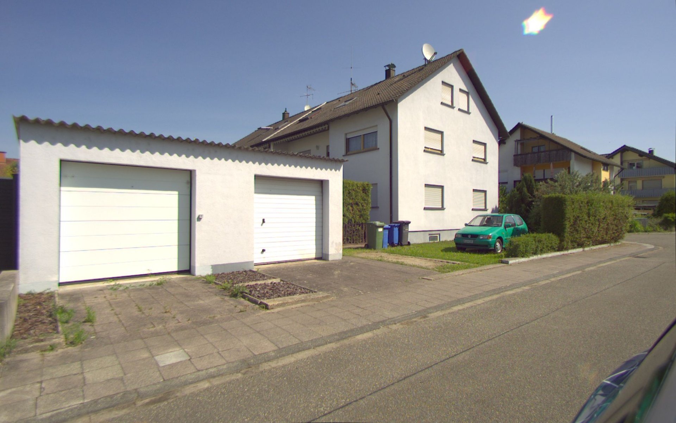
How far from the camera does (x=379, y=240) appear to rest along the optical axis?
13.7 metres

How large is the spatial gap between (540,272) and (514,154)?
34.8 meters

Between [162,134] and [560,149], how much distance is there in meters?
38.3

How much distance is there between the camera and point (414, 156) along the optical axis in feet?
55.9

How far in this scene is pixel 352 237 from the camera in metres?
15.2

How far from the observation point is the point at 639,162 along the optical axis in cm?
4972

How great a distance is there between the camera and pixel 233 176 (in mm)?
8306

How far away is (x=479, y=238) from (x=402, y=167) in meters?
5.48

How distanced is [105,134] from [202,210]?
2309 millimetres

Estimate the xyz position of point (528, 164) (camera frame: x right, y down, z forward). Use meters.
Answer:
(21.47, -4.58, 38.49)

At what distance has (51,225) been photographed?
617cm

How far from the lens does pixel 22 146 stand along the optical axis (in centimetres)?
592

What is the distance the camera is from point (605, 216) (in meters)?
14.6

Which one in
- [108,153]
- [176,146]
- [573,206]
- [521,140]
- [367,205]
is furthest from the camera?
[521,140]

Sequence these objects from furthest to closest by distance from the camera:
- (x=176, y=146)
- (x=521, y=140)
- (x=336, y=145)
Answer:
1. (x=521, y=140)
2. (x=336, y=145)
3. (x=176, y=146)

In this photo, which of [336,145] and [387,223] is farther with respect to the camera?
[336,145]

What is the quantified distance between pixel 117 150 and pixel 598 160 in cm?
4406

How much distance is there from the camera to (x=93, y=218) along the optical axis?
6814 mm

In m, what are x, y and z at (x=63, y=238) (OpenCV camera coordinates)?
(-5.04, 0.56, 6.52)

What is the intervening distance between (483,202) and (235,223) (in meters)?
17.6

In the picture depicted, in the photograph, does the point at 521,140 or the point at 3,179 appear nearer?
the point at 3,179

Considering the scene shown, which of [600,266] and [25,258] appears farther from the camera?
[600,266]

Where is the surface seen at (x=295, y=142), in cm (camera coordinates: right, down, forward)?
(-277, -456, 2549)
